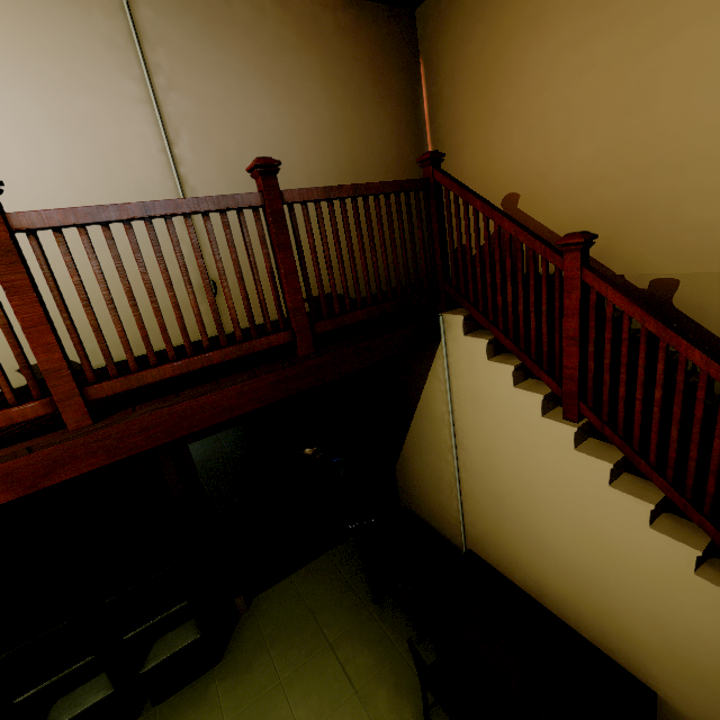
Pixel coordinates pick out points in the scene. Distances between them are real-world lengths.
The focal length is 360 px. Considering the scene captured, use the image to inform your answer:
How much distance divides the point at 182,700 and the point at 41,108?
4.88 m

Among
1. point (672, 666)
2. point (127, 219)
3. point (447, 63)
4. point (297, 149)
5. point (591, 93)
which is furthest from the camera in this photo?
point (447, 63)

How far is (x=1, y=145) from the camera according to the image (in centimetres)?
238

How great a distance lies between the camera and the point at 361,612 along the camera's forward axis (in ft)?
12.3

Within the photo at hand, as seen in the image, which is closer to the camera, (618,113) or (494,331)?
(494,331)

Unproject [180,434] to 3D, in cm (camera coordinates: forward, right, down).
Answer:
(188, -94, 39)

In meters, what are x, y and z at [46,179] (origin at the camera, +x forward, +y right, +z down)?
(2.53, -2.20, -1.27)

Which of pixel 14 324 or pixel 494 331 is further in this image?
pixel 14 324

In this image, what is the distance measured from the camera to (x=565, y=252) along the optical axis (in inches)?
73.2

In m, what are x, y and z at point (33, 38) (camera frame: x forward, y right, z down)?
(2.38, -2.16, -2.12)

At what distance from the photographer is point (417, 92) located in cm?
399

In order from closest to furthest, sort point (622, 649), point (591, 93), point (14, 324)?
1. point (622, 649)
2. point (14, 324)
3. point (591, 93)

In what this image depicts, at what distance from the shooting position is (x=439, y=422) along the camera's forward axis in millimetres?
3111

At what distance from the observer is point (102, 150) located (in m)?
2.66

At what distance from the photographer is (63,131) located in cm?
253

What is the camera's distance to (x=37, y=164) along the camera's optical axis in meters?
2.49

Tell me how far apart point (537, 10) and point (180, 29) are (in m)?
2.82

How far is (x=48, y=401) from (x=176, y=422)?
52 cm

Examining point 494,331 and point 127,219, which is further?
point 494,331

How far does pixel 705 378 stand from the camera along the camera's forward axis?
1.56 meters

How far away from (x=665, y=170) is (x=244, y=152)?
326cm

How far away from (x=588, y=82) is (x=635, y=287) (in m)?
1.61

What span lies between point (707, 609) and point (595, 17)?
3784mm
